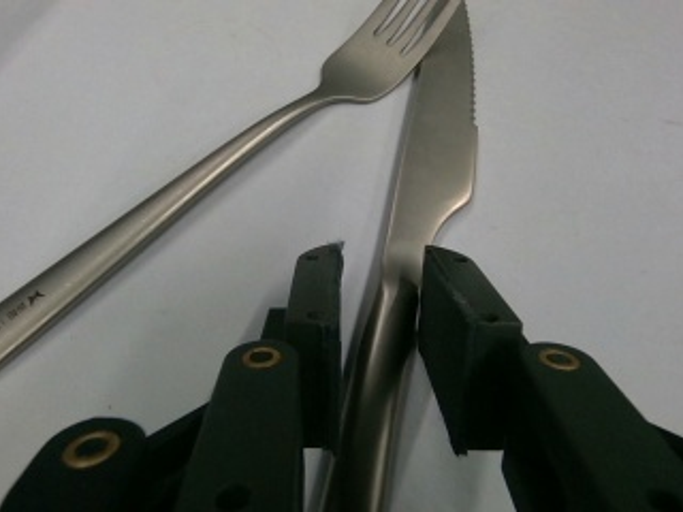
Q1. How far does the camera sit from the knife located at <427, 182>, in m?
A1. 0.128 m

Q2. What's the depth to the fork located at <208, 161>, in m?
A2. 0.131 m

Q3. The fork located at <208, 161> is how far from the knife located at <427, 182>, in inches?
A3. 2.4 in

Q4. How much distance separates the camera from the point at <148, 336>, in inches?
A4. 4.3 in

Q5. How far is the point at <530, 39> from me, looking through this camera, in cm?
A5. 15.7 cm

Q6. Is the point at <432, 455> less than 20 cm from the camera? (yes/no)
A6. yes

